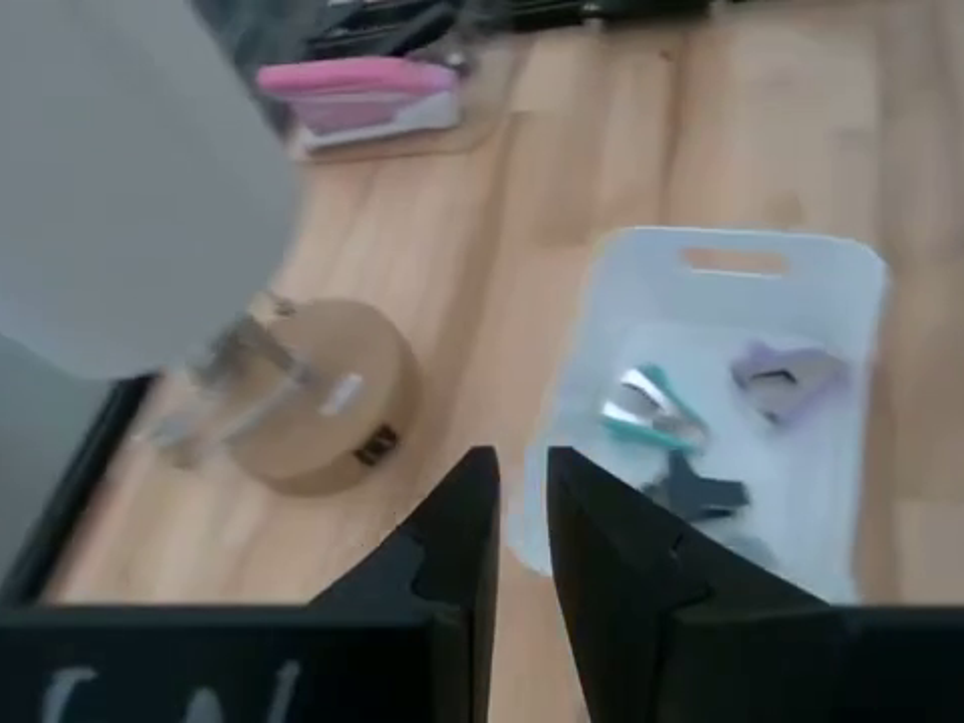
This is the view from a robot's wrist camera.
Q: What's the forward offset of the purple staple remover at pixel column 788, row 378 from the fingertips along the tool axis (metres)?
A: 0.241 m
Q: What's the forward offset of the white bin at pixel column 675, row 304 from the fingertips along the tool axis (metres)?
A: 0.288 m
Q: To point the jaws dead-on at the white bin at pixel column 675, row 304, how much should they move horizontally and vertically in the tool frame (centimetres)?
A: 11.6 cm right, 4.3 cm down
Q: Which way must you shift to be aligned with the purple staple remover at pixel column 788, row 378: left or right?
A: Right
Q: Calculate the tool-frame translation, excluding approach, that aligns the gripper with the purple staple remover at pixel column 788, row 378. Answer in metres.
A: 0.169 m right, 0.074 m down
